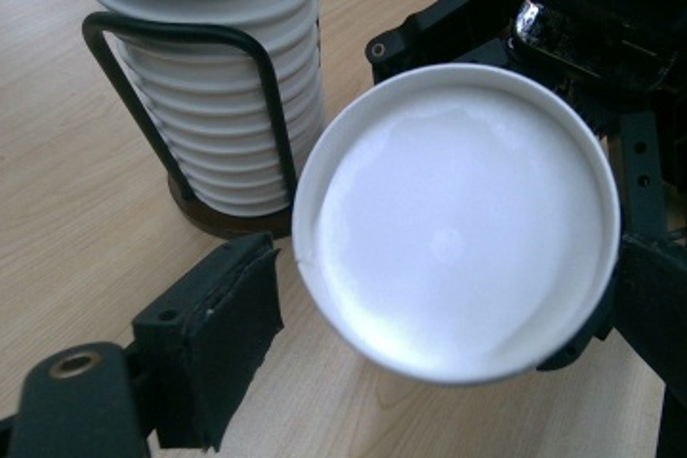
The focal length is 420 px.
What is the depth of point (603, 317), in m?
0.127
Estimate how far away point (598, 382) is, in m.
0.216
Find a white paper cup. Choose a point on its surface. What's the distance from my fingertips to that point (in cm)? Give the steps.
Where the fingertips would meet: at (436, 256), depth ≈ 11.4 cm
White paper cup: at (458, 214), depth ≈ 9.4 cm
Ahead = object depth − fingertip depth = 9.4 − 11.4 = -2.0 cm
Right of the fingertips ≈ 0.3 cm
Down from the fingertips ≈ -1.1 cm
Distance = √(ahead² + right² + down²) = √((-2.0)² + 0.3² + (-1.1)²) = 2.3 cm
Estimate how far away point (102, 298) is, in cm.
21.6
